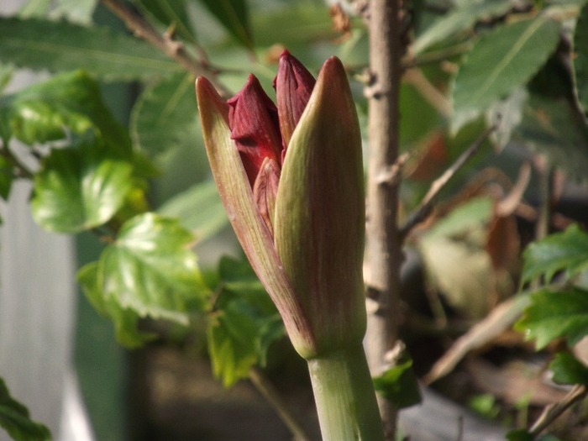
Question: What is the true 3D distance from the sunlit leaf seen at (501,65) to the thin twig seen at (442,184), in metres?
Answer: About 0.062 metres apart.

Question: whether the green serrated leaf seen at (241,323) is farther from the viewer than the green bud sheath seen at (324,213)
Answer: yes

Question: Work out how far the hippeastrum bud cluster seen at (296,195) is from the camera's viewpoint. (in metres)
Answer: Maybe 0.288 metres.

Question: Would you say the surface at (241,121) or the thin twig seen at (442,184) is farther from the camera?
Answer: The thin twig seen at (442,184), by depth.

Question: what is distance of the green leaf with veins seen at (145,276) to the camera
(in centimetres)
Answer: Somewhere near 39.8 centimetres.

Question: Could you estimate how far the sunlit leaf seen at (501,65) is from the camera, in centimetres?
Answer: About 42.6 centimetres from the camera.

